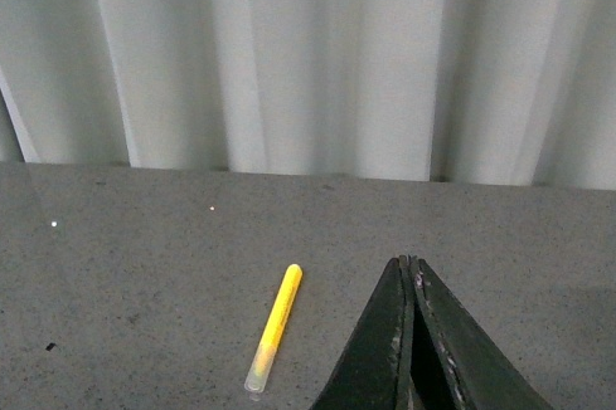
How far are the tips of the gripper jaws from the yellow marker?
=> It's 342 mm.
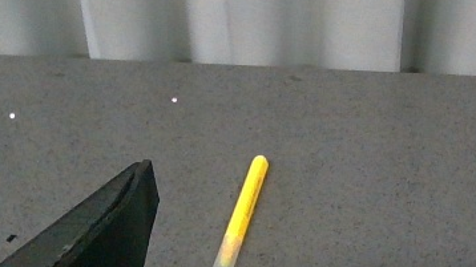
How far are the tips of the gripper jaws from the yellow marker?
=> It's 347 mm.
